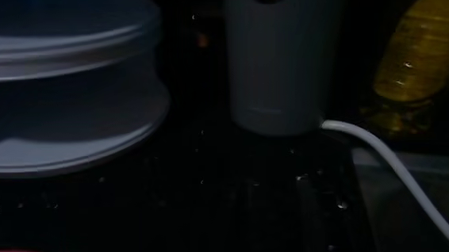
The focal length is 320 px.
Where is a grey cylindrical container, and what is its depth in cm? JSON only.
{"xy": [282, 36], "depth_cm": 27.6}
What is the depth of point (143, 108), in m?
0.34
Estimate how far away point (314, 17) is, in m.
0.27
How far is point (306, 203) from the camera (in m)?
0.26
